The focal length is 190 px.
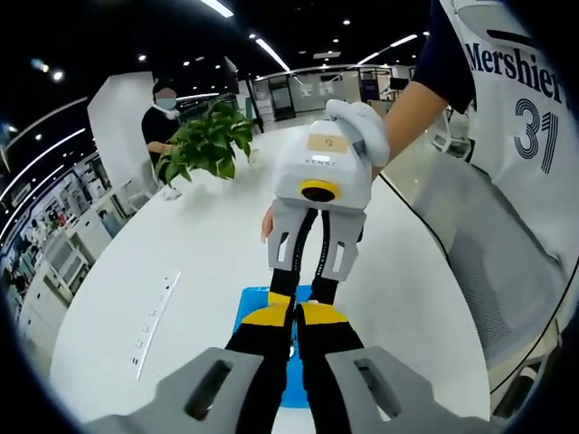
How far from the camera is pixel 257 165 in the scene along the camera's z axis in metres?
0.849

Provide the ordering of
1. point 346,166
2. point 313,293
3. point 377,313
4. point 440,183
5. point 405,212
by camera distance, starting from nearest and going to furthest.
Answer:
1. point 346,166
2. point 313,293
3. point 377,313
4. point 440,183
5. point 405,212

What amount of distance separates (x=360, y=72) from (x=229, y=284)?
7.037 metres

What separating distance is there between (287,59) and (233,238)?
6194 millimetres

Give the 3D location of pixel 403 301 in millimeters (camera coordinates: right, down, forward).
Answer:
(175, 132, 246)

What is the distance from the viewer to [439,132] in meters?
1.612

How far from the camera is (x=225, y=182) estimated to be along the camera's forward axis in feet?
2.601

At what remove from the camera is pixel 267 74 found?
201.78 inches

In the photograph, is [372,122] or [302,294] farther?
[302,294]

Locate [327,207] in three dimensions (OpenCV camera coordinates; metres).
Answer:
(0.028, -0.009, 0.157)

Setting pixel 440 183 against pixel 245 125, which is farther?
pixel 245 125

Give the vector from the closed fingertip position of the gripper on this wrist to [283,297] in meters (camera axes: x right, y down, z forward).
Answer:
(-0.012, 0.010, 0.040)

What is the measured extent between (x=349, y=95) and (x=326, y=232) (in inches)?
270.73

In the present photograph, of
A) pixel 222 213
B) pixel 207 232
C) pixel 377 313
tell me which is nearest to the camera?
pixel 377 313

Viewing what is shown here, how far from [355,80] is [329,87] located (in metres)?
0.952

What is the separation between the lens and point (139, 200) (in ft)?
5.936

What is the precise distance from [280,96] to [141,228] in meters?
6.505

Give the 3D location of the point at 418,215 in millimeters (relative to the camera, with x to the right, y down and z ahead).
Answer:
(307, -7, 398)

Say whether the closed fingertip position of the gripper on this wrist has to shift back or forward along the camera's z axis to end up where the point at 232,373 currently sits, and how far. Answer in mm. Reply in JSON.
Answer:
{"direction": "back", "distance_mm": 73}

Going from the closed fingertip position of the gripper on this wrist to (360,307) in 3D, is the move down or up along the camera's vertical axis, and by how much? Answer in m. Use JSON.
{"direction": "down", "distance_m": 0.079}

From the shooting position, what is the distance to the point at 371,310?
25.0 cm

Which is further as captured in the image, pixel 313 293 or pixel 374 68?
pixel 374 68

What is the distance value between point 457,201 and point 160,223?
3.031ft

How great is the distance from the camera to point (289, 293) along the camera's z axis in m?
0.156

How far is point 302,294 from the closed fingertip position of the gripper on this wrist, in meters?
0.149

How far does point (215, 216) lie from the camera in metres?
0.563

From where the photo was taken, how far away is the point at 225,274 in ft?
1.190
